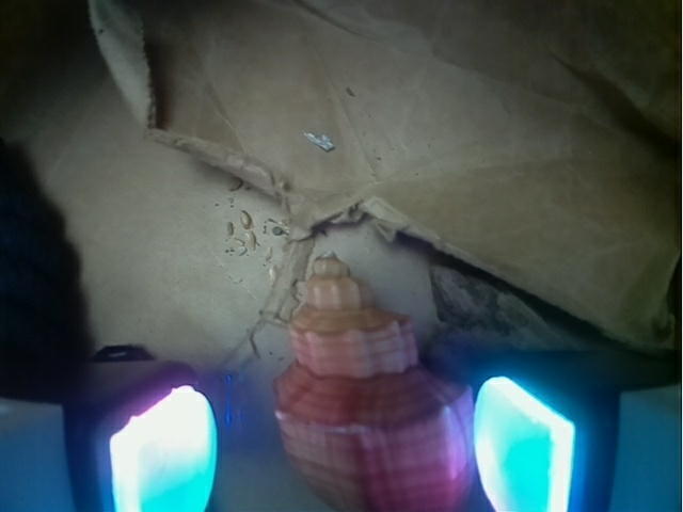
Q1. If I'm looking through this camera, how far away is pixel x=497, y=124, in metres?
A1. 0.083 metres

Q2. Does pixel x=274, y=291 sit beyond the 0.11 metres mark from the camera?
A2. nope

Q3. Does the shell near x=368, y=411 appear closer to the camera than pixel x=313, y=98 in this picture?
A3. yep

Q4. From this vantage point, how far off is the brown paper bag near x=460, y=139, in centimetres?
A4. 8.2 centimetres

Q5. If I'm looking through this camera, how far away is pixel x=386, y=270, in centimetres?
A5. 7.7 centimetres

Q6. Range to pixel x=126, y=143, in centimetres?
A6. 8.1 centimetres

